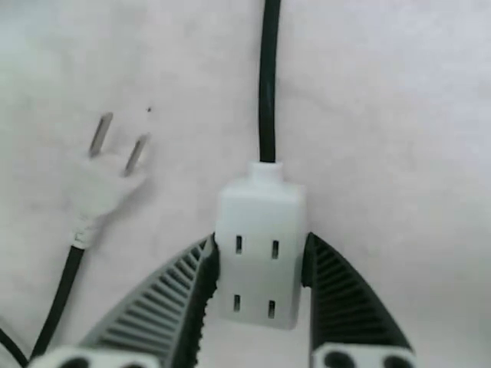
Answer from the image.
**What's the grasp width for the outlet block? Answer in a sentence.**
To grasp the outlet block, the gripper must open about 3.0 centimeters.

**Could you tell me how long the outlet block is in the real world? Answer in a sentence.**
Lengthwise, the outlet block comes in at around 5.5 centimeters.

